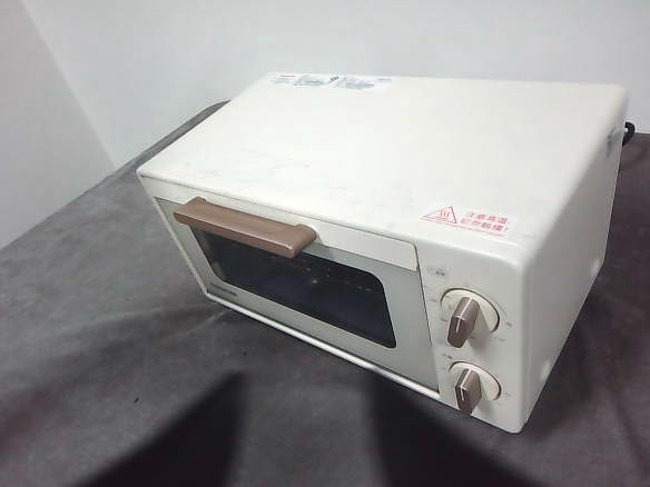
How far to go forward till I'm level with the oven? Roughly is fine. 0.20 metres or so.
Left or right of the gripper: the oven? The oven? right.
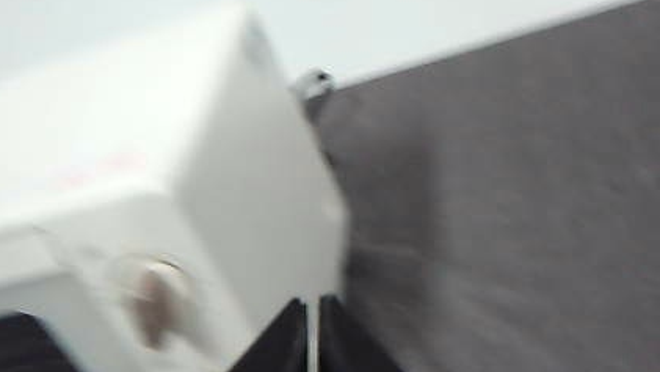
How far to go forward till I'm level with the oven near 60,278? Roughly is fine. 0.17 metres or so.
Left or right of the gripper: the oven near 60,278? The oven near 60,278? left.
